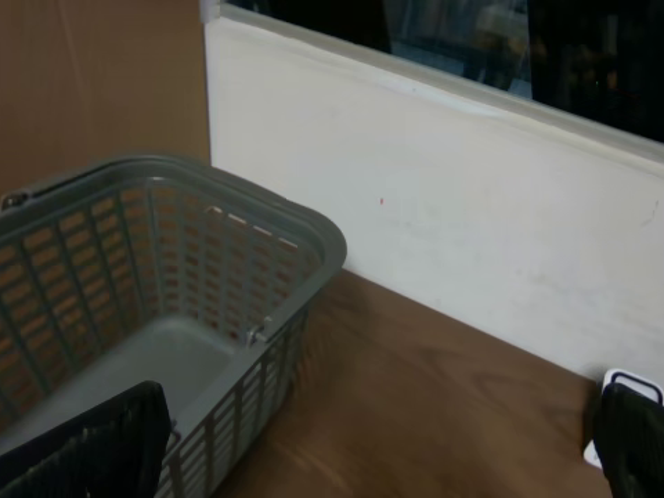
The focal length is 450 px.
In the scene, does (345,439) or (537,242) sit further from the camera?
(537,242)

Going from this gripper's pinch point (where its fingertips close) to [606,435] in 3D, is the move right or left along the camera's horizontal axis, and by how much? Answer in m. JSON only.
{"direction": "right", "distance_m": 0.046}

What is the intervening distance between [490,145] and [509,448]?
1.370 ft

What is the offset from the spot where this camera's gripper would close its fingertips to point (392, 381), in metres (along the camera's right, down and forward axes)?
(0.082, 0.163, 0.570)

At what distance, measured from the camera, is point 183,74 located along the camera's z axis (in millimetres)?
724

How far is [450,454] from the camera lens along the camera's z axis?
0.583 meters

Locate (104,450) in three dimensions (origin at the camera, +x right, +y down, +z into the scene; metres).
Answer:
(-0.039, 0.034, 0.080)

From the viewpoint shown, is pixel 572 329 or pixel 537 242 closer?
pixel 537 242

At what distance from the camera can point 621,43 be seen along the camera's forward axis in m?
0.507

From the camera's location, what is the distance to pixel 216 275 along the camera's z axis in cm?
62.9

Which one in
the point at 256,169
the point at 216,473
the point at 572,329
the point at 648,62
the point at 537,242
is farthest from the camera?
the point at 256,169

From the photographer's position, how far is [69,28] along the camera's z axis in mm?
550

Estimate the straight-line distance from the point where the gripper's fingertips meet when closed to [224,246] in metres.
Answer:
0.491

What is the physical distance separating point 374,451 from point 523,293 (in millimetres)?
332

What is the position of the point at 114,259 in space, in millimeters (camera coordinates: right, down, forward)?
(-264, 13, 576)

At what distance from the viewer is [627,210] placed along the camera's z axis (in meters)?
0.543

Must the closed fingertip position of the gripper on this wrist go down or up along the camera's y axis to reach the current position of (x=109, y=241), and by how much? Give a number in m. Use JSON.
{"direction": "up", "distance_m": 0.043}

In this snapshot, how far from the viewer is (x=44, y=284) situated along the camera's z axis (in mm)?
502

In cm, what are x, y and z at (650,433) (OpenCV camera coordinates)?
(5.3, 3.1, 6.9)

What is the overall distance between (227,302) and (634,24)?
61.3 centimetres

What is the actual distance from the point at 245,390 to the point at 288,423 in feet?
0.750

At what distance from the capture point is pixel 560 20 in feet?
1.727

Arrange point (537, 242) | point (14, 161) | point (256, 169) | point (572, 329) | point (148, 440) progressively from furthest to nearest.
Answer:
point (256, 169), point (572, 329), point (537, 242), point (14, 161), point (148, 440)

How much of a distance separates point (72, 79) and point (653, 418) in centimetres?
66.8

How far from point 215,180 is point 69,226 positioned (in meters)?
0.156

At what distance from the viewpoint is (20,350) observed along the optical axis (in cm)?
50.3

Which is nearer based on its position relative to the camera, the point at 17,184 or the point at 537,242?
the point at 17,184
